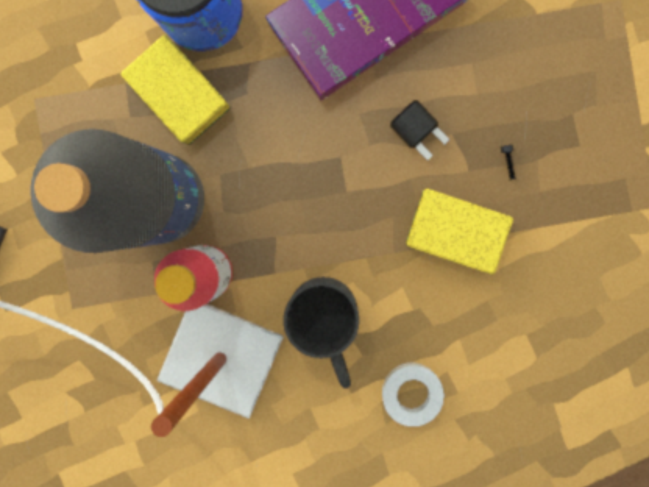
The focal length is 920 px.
Question: Of the bottle seen at (x=114, y=192) and pixel (x=320, y=95), is the latter farther from the camera? Reply YES or NO.
Answer: YES

Question: Determine the distance from the sponge seen at (x=459, y=231) to the bottle seen at (x=114, y=192). Use centimeters.
Answer: Around 35.9 centimetres, point to point.

Question: How far is the sponge seen at (x=459, y=231) from where the picture was taken in centimeters?
Answer: It's about 85.7 centimetres away.

Question: What's the range from the camera to pixel (x=187, y=330) in centimeters?
Answer: Somewhere near 87.6 centimetres.

Question: Find the depth of pixel (x=194, y=347). Use centimeters.
Answer: Pixel (x=194, y=347) sits about 87.6 centimetres away.

